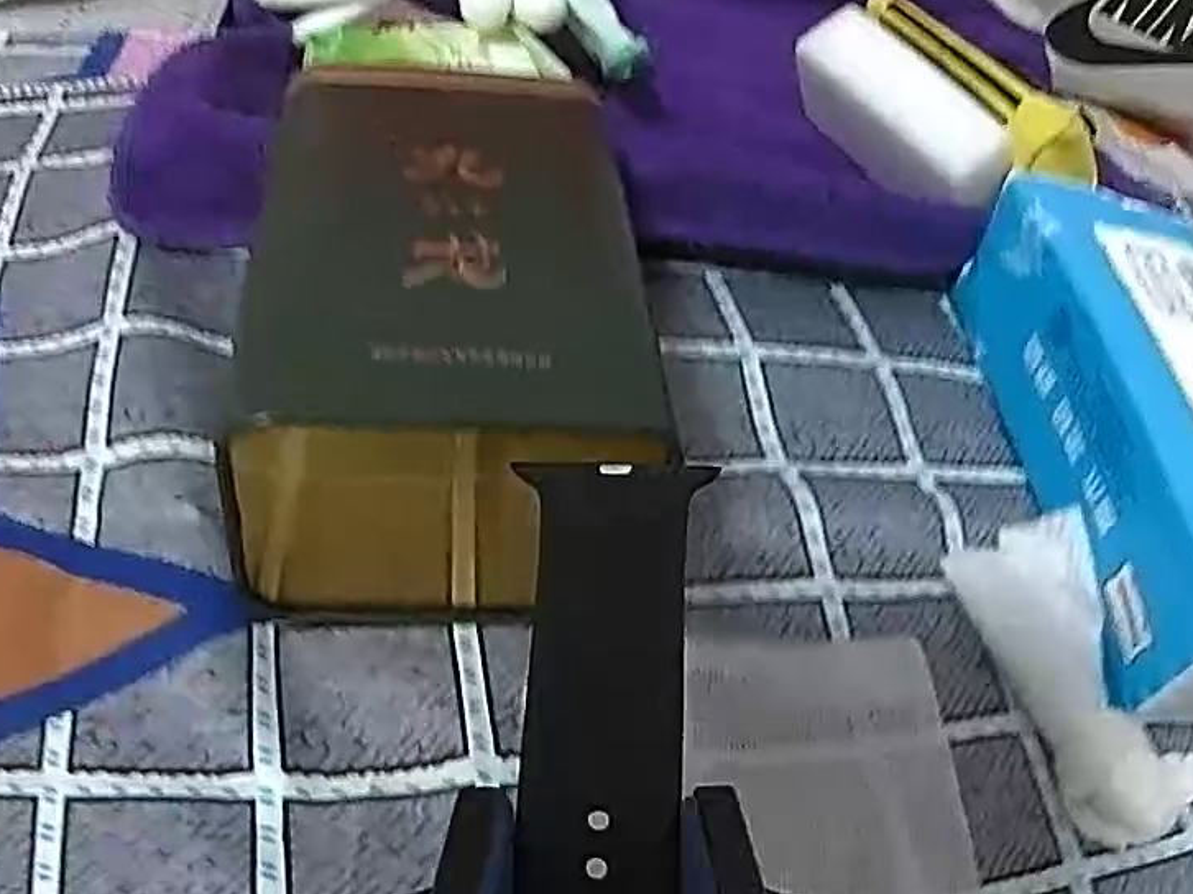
grip width for the dark box: 7.5 cm
Euclidean the dark box at (x=446, y=344)–the black watch strap at (x=594, y=870): 9.4 cm
the black watch strap/the dark box closer to camera: the black watch strap
